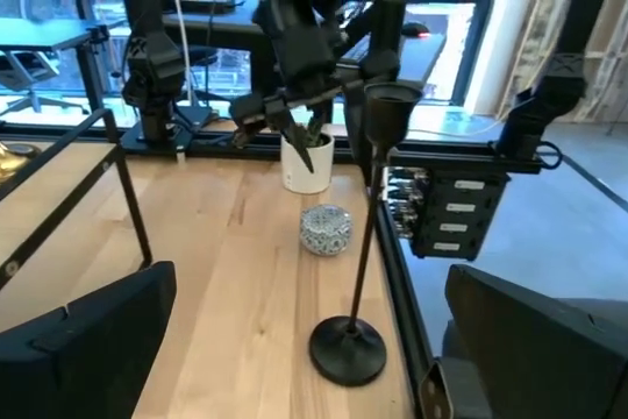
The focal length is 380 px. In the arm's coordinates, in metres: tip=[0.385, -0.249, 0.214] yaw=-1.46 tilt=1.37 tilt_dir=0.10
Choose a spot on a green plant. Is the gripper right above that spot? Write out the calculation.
Green plant: pixel (320, 171)
Going straight down, the gripper lands: below the picture
Error right in the picture ~ 0.063 m
Error up in the picture ~ 0.415 m
Picture right, in the arm's axes = (cos(yaw), sin(yaw)) = (cos(-1.46), sin(-1.46)) = (0.111, -0.994)
Picture up, in the arm's axes = (-sin(yaw), cos(yaw)) = (0.994, 0.111)
Move = error right * picture right + error up * picture up = 0.063 * (0.111, -0.994) + 0.415 * (0.994, 0.111) = (0.420, -0.017) m
Goal = tip + move = (0.385, -0.249) + (0.420, -0.017) = (0.805, -0.266) m
Distance to move = sqrt(0.420**2 + (-0.017)**2) = 0.420 m
Lined up (within 0.02 m)? 0.420 >= 0.02, so no
